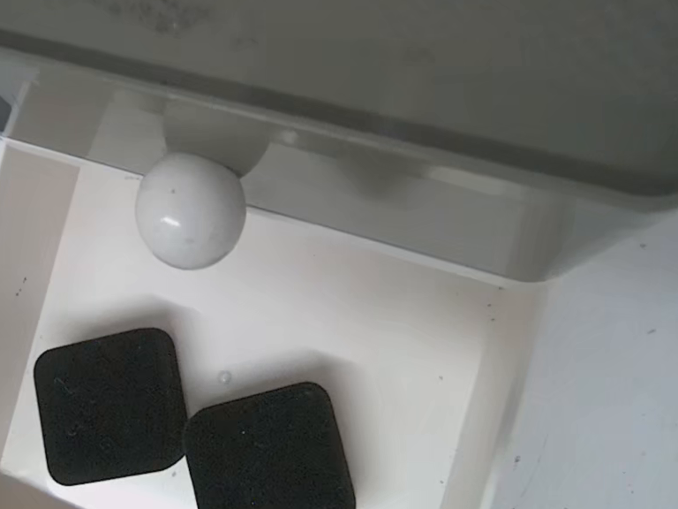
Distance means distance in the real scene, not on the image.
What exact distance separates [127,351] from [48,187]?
0.240ft

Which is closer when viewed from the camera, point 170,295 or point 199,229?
point 199,229

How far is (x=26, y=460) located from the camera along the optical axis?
0.23m

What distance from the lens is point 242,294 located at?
24.2 cm

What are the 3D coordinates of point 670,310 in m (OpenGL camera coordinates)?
(0.150, -0.026, -0.326)

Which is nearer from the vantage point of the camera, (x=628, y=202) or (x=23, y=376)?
(x=628, y=202)

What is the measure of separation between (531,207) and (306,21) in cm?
5.2

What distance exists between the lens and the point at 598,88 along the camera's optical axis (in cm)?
11.4

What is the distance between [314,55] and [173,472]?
0.18 m

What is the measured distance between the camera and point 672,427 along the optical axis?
31.7cm

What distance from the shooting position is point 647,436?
316 mm

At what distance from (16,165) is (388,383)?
0.546 ft

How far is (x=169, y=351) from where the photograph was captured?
23.2 cm

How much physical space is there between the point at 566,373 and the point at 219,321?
0.574ft

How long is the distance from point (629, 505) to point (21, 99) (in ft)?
1.01

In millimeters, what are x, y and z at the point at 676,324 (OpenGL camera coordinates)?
(152, -32, -325)

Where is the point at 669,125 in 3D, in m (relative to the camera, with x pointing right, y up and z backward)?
(0.051, 0.019, -0.113)

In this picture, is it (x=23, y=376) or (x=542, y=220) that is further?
(x=23, y=376)

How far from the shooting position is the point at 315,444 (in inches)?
8.79

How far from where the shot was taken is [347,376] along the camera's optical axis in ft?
0.79

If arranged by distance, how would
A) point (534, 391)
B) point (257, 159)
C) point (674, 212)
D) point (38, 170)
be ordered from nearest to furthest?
point (674, 212) → point (257, 159) → point (38, 170) → point (534, 391)

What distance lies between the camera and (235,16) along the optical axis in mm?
117

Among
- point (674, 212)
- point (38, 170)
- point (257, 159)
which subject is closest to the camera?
point (674, 212)
